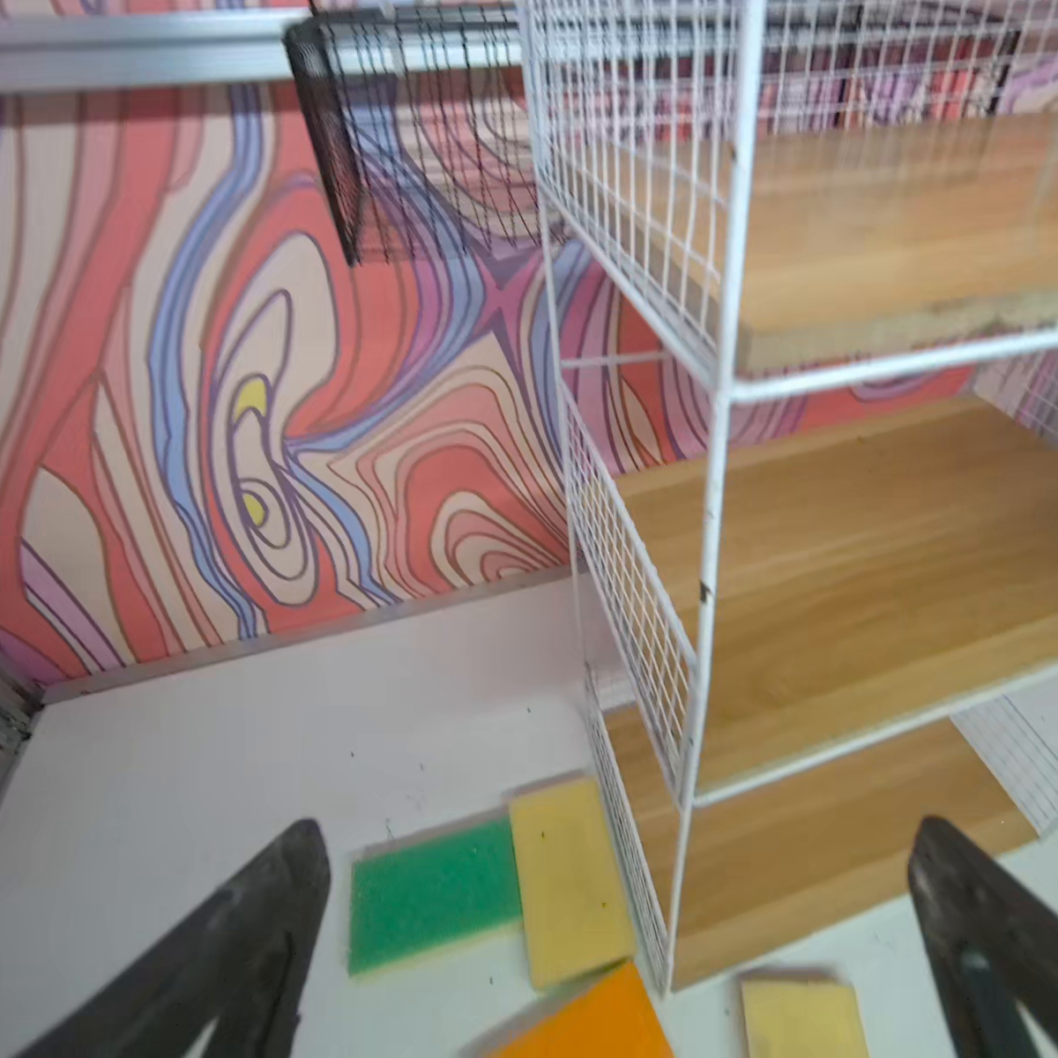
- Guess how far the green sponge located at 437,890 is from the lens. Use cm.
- 41.5 centimeters
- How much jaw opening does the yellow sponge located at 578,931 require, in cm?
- 6.9 centimeters
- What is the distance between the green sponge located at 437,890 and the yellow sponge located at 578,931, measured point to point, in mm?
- 103 millimeters
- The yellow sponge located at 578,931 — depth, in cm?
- 39.5 centimeters
